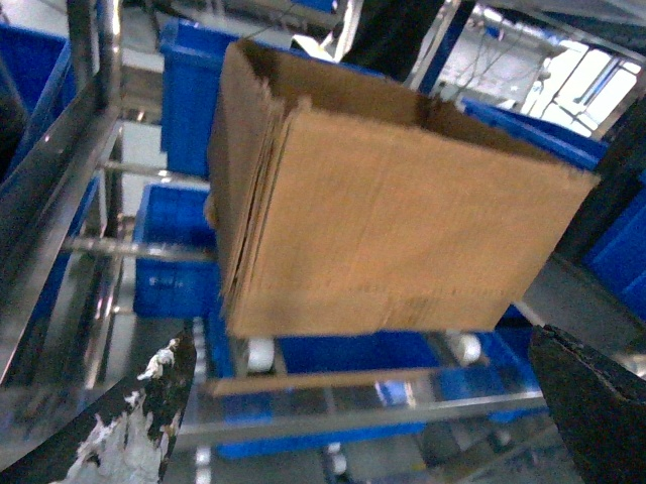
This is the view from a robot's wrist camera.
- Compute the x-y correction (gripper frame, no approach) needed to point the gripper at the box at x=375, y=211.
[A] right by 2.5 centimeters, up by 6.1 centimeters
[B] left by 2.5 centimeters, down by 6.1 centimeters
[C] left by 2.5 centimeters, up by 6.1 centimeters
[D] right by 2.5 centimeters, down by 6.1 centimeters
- [D] right by 2.5 centimeters, down by 6.1 centimeters
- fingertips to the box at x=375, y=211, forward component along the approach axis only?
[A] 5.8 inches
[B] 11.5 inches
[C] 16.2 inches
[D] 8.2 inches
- [D] 8.2 inches
